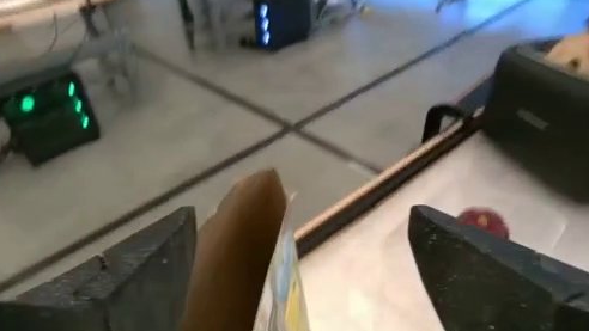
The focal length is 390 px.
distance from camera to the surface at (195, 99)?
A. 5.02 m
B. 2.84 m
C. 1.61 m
B. 2.84 m
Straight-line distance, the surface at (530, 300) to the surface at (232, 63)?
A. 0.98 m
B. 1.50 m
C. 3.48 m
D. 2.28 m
C. 3.48 m
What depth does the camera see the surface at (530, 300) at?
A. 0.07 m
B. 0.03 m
A. 0.07 m
